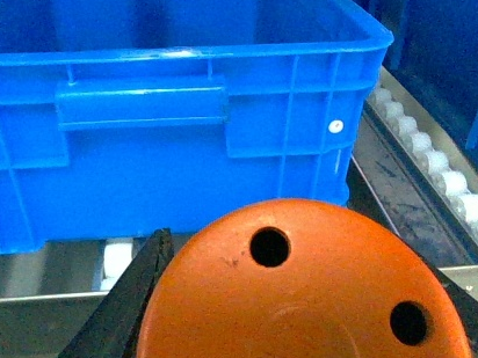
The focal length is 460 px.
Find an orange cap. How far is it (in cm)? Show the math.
Location: (295, 314)
Edge pixels: (145, 313), (456, 313)
Apparent span = 456 − 145 = 311 px
Physical span ≈ 4.5 cm
Distance = focal length × physical span / apparent span = 460 × 4.5 / 311 = 6.7 cm
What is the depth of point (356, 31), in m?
0.320
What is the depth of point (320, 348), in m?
0.063
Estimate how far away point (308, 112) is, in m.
0.306
